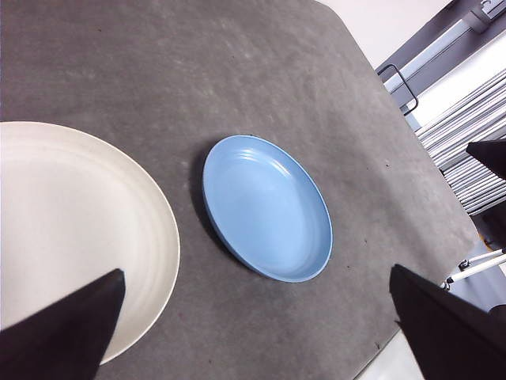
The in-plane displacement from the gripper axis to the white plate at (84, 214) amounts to 15.3 centimeters to the left and 5.9 centimeters down.
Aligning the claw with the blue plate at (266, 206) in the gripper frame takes 0.8 centimeters to the right and 10.7 centimeters down.
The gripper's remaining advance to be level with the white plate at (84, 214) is 18.3 centimeters.
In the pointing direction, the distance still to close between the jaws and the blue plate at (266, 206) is 31.4 centimeters.
